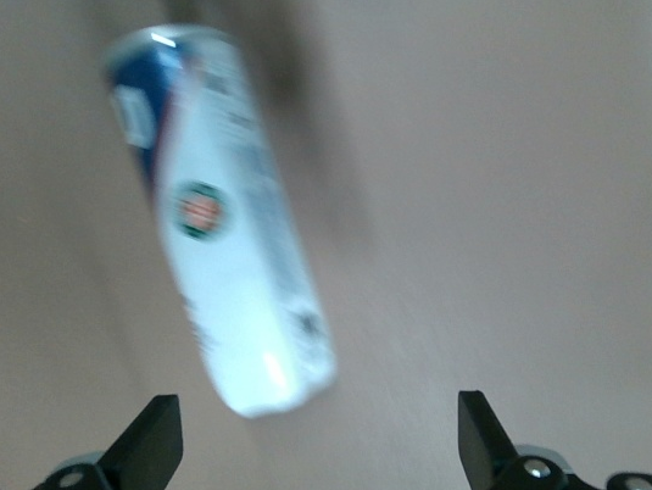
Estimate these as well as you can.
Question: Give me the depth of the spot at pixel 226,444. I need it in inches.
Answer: The spot at pixel 226,444 sits about 13.2 inches away.

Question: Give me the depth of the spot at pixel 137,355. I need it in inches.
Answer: The spot at pixel 137,355 sits about 13.0 inches away.

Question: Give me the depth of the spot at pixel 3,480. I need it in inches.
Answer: The spot at pixel 3,480 sits about 13.3 inches away.

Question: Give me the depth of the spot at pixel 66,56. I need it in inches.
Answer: The spot at pixel 66,56 sits about 12.4 inches away.

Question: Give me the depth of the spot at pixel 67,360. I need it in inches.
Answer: The spot at pixel 67,360 sits about 13.1 inches away.

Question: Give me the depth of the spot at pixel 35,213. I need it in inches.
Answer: The spot at pixel 35,213 sits about 12.8 inches away.

